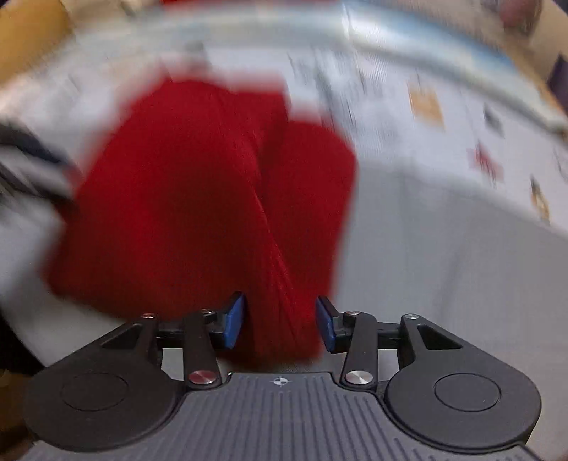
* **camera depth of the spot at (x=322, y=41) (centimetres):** 47.0
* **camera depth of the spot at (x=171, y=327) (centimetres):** 8.3
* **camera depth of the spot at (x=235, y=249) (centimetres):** 15.3
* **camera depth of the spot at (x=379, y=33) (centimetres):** 51.6
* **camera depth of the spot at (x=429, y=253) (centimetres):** 25.1
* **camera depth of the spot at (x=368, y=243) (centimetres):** 25.6
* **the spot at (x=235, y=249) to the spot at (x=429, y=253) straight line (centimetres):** 20.8
